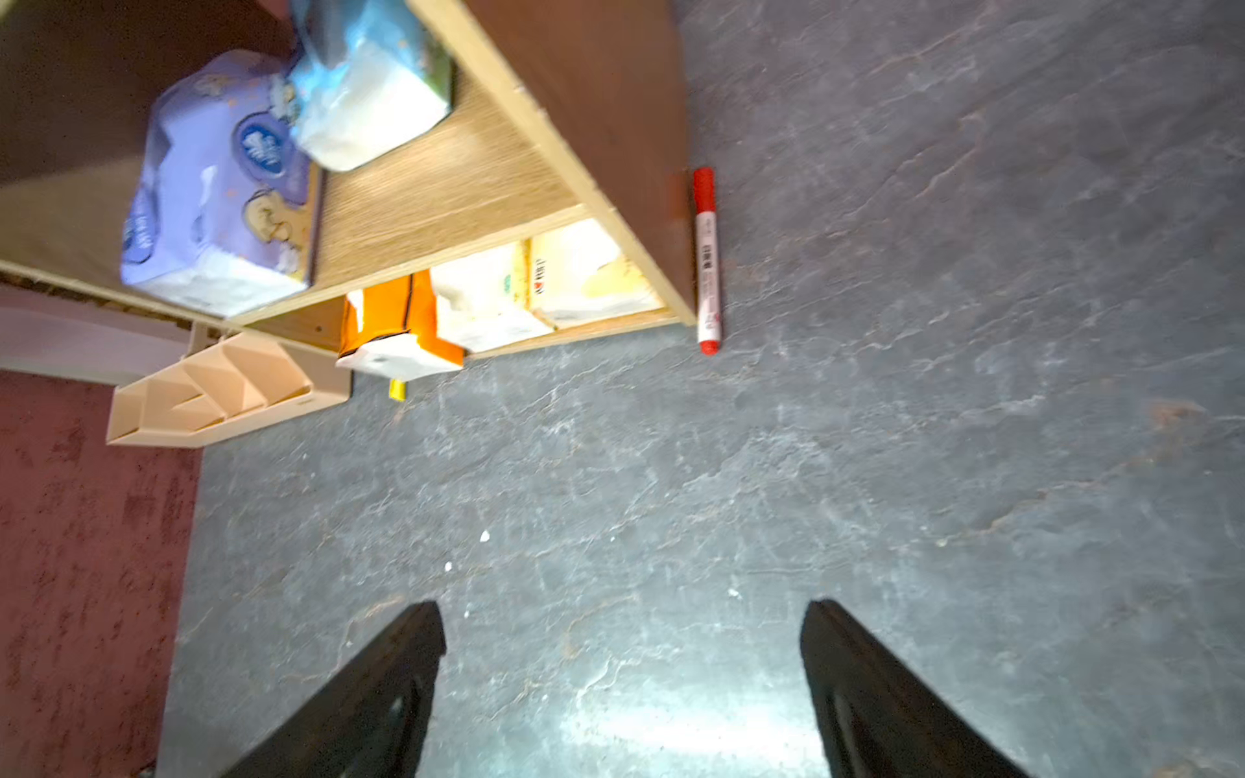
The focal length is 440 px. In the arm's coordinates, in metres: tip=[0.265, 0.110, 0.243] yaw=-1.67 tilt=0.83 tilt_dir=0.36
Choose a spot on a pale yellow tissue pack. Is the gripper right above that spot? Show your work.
Pale yellow tissue pack: pixel (590, 284)
Going straight down, the gripper lands at: (765, 547)
Error right in the picture ≈ -0.101 m
Error up in the picture ≈ 0.172 m
Picture right, in the arm's axes = (cos(yaw), sin(yaw)) = (cos(-1.67), sin(-1.67)) = (-0.099, -0.995)
Picture up, in the arm's axes = (-sin(yaw), cos(yaw)) = (0.995, -0.099)
Move = error right * picture right + error up * picture up = -0.101 * (-0.099, -0.995) + 0.172 * (0.995, -0.099) = (0.181, 0.083) m
New position = tip + move = (0.265, 0.110) + (0.181, 0.083) = (0.446, 0.193) m
Distance to move = sqrt(0.181^2 + 0.083^2) = 0.199 m
Lined up (within 0.02 m)? 0.199 >= 0.02, so no
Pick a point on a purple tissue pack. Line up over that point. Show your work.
Purple tissue pack: pixel (218, 238)
Going straight down, the gripper lands at: (765, 547)
Error right in the picture ≈ -0.248 m
Error up in the picture ≈ 0.157 m
Picture right, in the arm's axes = (cos(yaw), sin(yaw)) = (cos(-1.67), sin(-1.67)) = (-0.099, -0.995)
Picture up, in the arm's axes = (-sin(yaw), cos(yaw)) = (0.995, -0.099)
Move = error right * picture right + error up * picture up = -0.248 * (-0.099, -0.995) + 0.157 * (0.995, -0.099) = (0.181, 0.231) m
New position = tip + move = (0.265, 0.110) + (0.181, 0.231) = (0.446, 0.341) m
Distance to move = sqrt(0.181^2 + 0.231^2) = 0.293 m
Lined up before moving (within 0.02 m)? 0.293 >= 0.02, so no
